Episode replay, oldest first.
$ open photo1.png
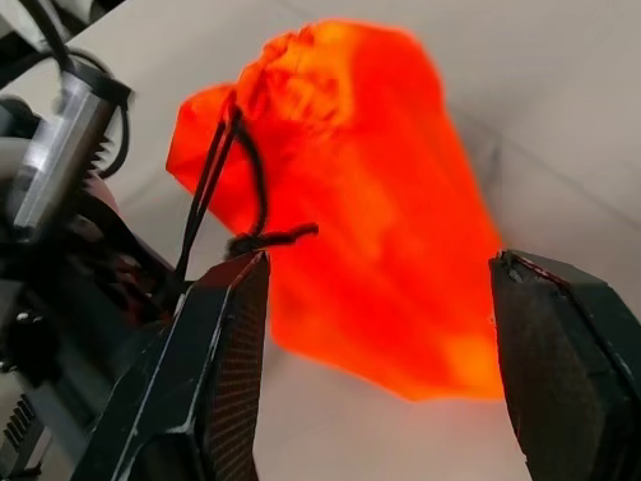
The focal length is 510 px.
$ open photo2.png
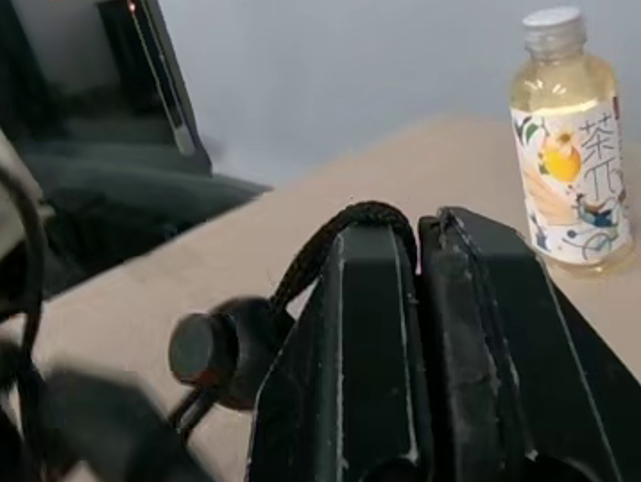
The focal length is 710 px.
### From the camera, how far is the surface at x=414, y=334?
About 69mm.

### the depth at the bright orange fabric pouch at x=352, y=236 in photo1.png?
174mm or so.

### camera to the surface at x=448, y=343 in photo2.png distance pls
The depth is 69mm.

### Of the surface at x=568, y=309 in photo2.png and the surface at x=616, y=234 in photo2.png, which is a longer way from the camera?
Looks like the surface at x=616, y=234 in photo2.png.

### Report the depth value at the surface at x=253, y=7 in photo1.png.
Approximately 471mm.

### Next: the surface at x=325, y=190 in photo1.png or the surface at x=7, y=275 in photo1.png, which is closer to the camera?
The surface at x=7, y=275 in photo1.png, it seems.

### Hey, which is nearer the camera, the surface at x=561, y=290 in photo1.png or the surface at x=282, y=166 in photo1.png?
The surface at x=561, y=290 in photo1.png is nearer.

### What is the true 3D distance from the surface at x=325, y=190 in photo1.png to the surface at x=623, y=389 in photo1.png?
It's about 120mm.

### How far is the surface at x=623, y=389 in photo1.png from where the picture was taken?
I'd estimate 61mm.

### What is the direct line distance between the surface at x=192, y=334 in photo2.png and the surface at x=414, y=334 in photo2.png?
About 102mm, straight-line.

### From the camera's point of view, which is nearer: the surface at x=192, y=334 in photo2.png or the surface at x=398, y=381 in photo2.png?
The surface at x=398, y=381 in photo2.png is in front.

